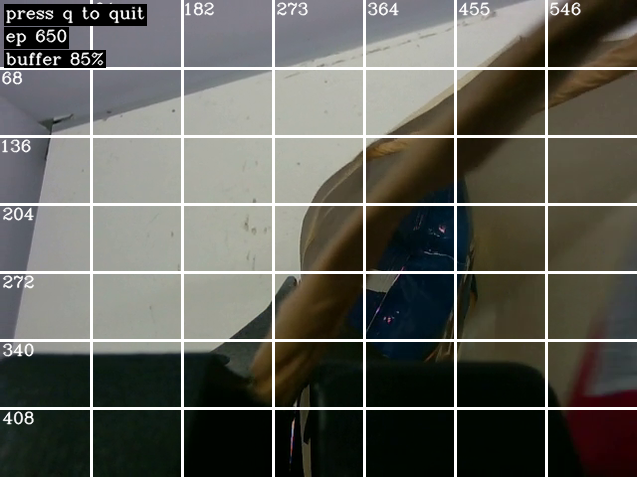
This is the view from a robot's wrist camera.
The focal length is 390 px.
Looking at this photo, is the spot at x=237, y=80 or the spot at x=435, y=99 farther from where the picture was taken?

Probably the spot at x=237, y=80.

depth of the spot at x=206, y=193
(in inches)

Looks like 19.0 inches.

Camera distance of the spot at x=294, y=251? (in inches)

The spot at x=294, y=251 sits about 16.8 inches away.

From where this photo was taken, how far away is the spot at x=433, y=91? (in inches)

Around 18.7 inches.

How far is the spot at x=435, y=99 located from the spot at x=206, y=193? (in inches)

It's about 11.8 inches.

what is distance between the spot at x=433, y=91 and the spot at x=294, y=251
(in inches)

That's roughly 10.3 inches.

